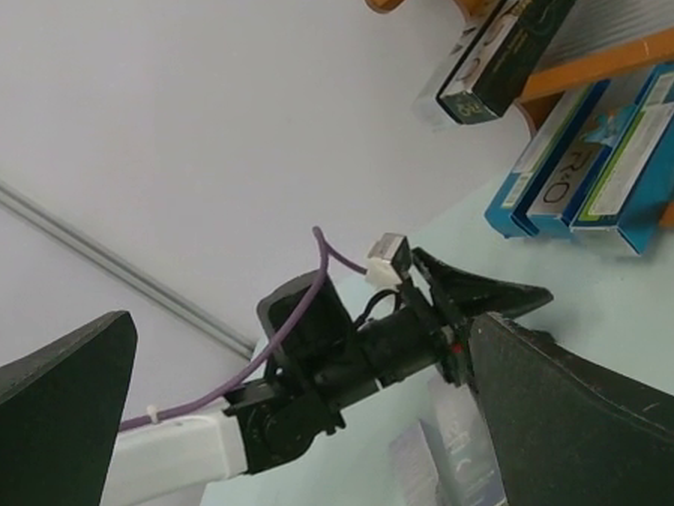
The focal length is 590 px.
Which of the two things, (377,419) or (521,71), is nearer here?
(521,71)

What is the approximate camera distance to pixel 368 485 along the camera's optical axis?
62.6cm

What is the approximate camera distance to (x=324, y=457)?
0.734 metres

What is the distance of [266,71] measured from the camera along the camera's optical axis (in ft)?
2.419

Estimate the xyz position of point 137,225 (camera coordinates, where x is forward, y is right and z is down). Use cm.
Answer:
(100.9, -35.0, -4.4)

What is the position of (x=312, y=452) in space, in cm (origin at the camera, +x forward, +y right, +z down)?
(76.7, -2.8, 27.4)

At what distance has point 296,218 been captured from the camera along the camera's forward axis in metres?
0.901

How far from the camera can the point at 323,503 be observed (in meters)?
0.674

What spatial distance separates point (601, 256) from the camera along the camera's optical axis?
541 mm

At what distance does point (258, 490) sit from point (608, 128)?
0.657m

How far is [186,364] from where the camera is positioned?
3.587 ft

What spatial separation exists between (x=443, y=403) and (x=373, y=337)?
125 mm

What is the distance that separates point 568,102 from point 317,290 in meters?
0.354

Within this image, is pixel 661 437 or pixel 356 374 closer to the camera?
pixel 661 437

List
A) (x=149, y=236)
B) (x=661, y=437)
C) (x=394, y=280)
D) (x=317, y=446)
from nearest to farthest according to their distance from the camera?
(x=661, y=437) → (x=394, y=280) → (x=317, y=446) → (x=149, y=236)

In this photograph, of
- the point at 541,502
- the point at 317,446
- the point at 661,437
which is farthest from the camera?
the point at 317,446

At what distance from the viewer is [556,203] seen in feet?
1.727

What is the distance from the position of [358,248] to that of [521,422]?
2.617 feet

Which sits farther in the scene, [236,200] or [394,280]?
[236,200]

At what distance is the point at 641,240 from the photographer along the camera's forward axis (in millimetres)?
458

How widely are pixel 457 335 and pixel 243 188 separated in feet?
1.696

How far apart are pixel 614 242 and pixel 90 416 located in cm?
44.7

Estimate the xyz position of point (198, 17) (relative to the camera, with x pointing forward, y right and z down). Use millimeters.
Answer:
(707, -168, -290)
